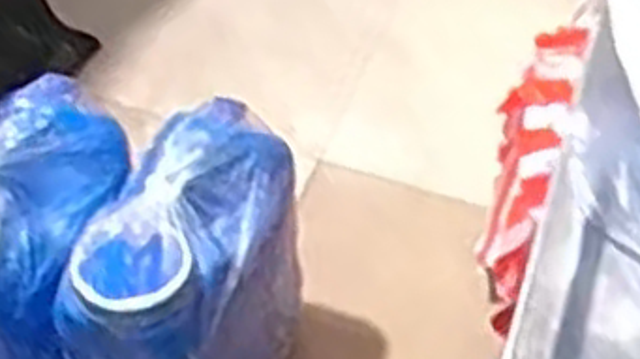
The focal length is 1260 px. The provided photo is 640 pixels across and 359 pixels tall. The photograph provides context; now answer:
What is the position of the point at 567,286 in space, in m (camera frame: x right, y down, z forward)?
(0.136, 0.058, 0.685)

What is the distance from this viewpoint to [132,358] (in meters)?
1.293

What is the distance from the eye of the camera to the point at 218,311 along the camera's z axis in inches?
50.82

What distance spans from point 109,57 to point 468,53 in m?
0.587

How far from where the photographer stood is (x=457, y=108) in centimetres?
199.2

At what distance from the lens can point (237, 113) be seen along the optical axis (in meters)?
1.400

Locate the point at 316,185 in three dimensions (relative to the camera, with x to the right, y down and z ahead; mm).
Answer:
(-5, 8, 1857)

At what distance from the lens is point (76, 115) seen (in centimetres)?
140.7

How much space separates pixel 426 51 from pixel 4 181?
916mm

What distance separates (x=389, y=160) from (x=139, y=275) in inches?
31.13

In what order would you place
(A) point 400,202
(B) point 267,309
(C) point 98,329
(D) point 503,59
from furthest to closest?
(D) point 503,59 > (A) point 400,202 > (B) point 267,309 > (C) point 98,329

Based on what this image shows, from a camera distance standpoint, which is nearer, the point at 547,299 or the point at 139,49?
the point at 547,299

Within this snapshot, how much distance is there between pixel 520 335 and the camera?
65.1 centimetres

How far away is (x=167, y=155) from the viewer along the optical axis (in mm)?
1354

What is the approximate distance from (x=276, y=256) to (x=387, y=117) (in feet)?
2.159

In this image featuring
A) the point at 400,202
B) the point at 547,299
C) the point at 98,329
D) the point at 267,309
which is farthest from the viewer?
the point at 400,202

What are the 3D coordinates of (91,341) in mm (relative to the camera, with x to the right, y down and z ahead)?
(-235, 166, 1304)

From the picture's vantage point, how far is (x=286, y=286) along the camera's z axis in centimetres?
145.0

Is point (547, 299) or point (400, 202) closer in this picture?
point (547, 299)

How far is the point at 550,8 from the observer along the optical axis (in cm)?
197.1

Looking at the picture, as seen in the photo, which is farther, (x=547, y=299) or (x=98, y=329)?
(x=98, y=329)

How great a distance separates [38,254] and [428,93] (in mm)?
857

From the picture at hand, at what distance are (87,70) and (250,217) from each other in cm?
79.9
